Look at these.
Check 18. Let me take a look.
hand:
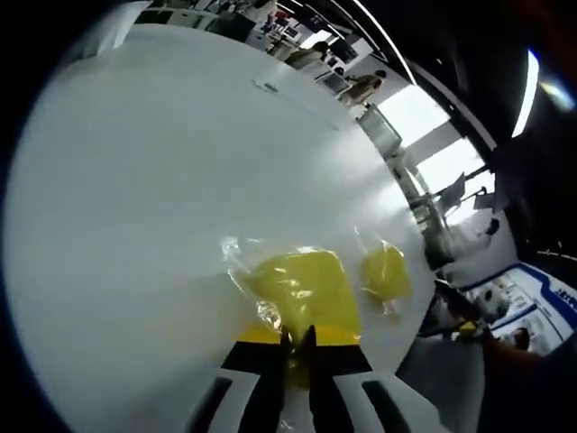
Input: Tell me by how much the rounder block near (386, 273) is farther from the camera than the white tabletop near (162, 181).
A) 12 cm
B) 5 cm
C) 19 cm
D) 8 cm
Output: A
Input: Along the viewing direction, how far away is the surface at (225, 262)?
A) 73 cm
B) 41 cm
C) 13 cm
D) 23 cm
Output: C
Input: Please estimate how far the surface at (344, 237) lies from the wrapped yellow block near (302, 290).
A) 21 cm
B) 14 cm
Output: B
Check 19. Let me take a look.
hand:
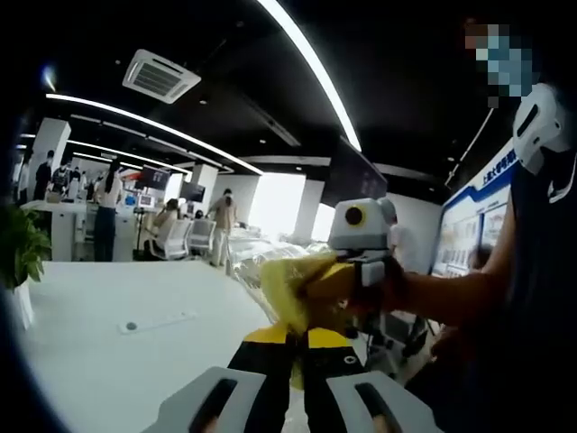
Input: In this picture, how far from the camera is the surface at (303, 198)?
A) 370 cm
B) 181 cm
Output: A
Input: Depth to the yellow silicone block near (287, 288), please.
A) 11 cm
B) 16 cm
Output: A
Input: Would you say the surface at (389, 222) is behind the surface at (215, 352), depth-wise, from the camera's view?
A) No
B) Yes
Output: A
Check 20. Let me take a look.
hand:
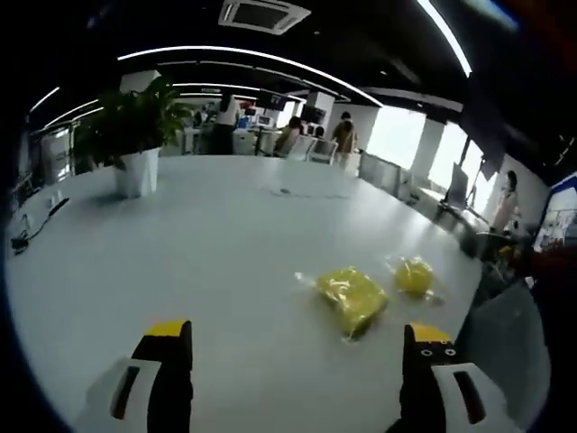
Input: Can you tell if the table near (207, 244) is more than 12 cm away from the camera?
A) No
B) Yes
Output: B
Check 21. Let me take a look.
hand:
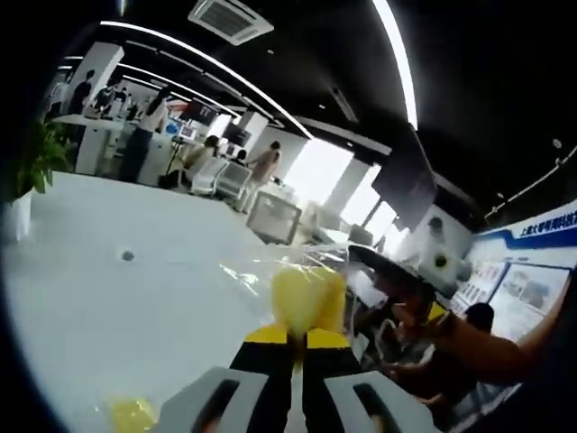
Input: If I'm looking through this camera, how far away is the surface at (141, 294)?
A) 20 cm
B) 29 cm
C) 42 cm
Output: B
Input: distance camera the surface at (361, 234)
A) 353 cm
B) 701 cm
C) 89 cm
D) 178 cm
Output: C
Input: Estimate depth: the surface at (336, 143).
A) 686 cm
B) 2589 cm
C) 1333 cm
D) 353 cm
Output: D
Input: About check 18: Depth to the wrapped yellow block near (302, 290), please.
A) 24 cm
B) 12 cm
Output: B
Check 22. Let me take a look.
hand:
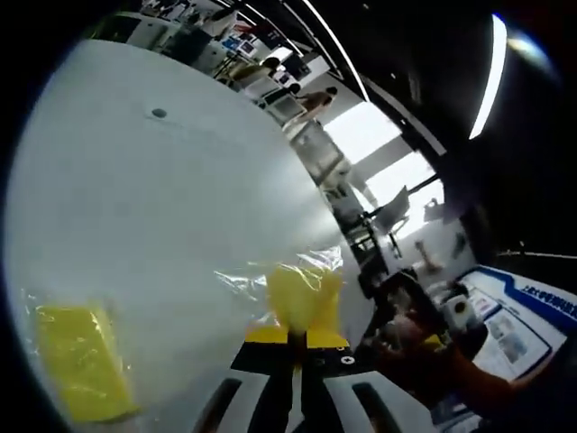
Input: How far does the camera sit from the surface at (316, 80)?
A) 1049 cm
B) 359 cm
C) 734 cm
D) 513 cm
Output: B
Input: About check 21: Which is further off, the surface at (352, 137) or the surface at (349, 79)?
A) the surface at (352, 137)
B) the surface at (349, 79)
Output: A
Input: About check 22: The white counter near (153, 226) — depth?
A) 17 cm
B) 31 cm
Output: A
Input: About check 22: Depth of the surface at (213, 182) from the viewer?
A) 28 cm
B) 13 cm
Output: A
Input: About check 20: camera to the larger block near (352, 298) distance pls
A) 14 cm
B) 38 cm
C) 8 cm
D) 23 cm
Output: D
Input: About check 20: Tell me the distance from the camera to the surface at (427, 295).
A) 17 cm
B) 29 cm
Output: B
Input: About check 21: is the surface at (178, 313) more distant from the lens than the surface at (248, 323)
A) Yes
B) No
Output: B
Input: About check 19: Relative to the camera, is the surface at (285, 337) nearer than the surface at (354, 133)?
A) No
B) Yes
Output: B
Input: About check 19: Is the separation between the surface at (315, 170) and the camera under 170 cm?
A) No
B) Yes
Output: A
